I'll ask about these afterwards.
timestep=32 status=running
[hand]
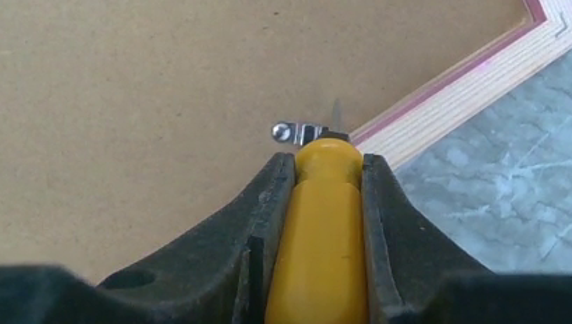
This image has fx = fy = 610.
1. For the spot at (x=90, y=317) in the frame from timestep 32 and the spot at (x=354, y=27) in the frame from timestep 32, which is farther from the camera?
The spot at (x=354, y=27) in the frame from timestep 32.
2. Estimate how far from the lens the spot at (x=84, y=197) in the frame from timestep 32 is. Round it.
About 0.20 m.
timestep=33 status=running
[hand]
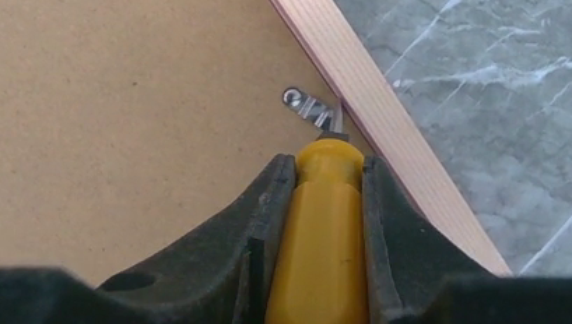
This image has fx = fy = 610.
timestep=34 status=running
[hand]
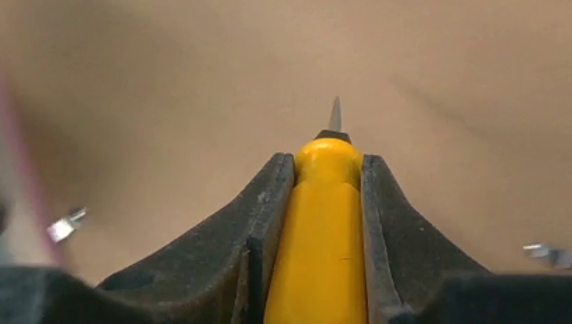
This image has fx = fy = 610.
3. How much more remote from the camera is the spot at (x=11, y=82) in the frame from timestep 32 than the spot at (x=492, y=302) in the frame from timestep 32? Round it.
About 0.16 m.
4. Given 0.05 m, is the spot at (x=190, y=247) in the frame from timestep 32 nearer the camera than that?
No.
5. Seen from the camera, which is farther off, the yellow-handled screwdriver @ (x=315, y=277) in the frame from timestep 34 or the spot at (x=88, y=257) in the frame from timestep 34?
The spot at (x=88, y=257) in the frame from timestep 34.
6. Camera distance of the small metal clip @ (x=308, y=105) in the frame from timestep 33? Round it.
About 0.21 m.
